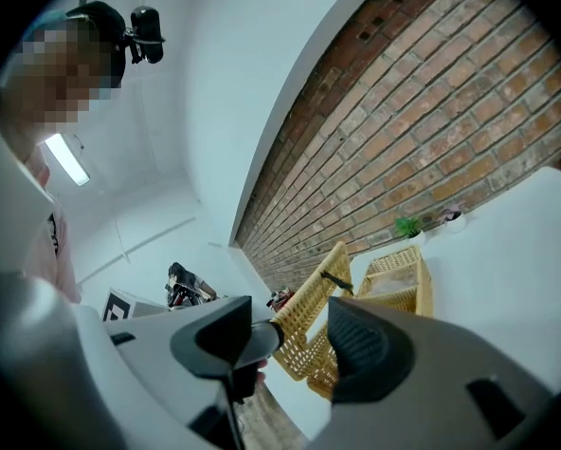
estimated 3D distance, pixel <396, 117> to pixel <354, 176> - 241 millimetres.
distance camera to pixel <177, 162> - 2061 millimetres.
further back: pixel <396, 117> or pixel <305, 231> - Pixel <305, 231>.
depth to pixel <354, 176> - 470 millimetres.
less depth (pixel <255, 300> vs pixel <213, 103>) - Pixel <213, 103>.
